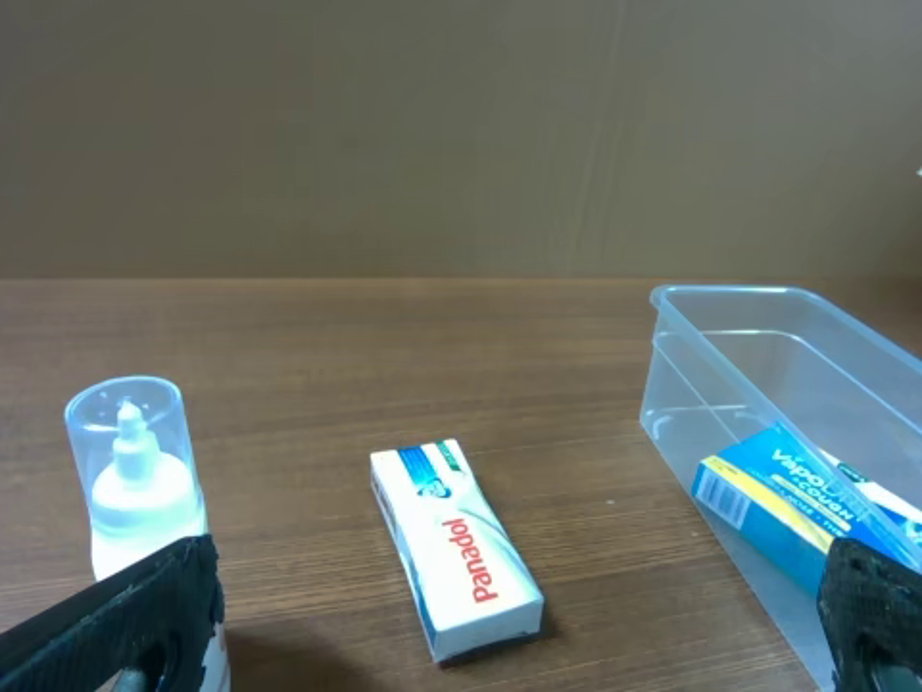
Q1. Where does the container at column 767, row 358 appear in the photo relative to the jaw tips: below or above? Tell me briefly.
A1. The container at column 767, row 358 appears above the jaw tips in the photo.

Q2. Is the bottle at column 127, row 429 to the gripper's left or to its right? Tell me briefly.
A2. Should be left.

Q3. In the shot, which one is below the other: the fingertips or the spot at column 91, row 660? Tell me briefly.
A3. The spot at column 91, row 660 appears below the fingertips in the shot.

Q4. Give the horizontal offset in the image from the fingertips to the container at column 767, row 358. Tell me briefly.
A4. Just about 6.9 inches right.

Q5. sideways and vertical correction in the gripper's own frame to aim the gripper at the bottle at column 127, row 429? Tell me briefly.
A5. Shift 4.6 inches left and 1.2 inches down.

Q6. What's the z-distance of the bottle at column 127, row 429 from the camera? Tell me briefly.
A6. Close to 7.2 inches.

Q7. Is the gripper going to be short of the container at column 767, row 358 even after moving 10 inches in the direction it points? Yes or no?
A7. yes

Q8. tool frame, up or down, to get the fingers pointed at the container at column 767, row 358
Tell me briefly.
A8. Go down.

